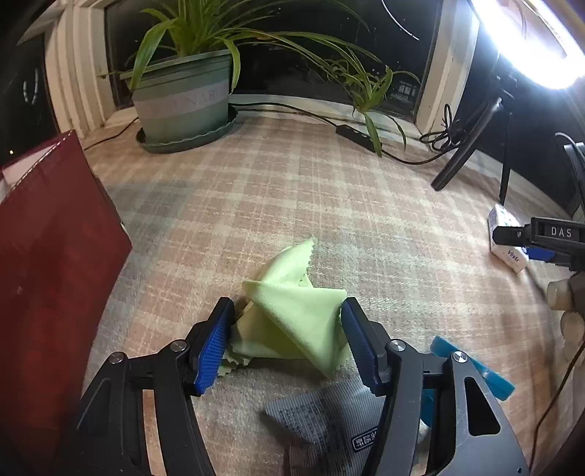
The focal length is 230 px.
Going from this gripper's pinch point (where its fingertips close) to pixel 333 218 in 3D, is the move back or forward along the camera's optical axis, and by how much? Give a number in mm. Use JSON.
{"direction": "forward", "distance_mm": 47}

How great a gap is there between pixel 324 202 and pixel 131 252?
16.4 cm

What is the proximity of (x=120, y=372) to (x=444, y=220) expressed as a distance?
26.9 cm

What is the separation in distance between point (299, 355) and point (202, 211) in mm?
132

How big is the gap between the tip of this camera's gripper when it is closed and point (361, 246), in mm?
71

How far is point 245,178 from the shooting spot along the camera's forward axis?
0.672 ft

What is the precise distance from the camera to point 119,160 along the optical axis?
0.232 m

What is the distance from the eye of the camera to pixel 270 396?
0.095m

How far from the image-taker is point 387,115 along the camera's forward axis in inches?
12.56

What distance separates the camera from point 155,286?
12.8 centimetres

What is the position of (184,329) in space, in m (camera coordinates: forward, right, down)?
(0.113, -0.060, 0.050)

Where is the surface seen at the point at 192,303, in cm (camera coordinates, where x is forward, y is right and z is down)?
(12.4, -5.8, 3.6)

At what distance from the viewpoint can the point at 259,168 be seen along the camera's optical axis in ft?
0.712

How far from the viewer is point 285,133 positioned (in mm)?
276

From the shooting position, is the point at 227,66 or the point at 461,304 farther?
the point at 227,66

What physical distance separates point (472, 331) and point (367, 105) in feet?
0.881

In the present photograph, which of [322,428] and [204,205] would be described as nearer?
[322,428]

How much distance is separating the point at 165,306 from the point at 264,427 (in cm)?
9.1

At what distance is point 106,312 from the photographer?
110mm

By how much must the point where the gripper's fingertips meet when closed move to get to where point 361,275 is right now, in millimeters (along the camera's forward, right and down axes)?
(15, 49, -13)

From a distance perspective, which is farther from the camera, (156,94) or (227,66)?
(227,66)

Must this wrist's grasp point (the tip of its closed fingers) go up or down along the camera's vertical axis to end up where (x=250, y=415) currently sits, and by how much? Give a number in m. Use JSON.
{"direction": "down", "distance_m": 0.051}

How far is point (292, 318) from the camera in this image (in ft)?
0.322

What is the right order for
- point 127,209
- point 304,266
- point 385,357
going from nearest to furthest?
1. point 385,357
2. point 304,266
3. point 127,209

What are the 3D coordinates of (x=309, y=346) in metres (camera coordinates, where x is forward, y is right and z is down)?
(0.097, 0.010, 0.048)

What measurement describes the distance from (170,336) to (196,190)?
13.1cm

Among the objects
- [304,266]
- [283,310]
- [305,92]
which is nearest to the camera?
[283,310]
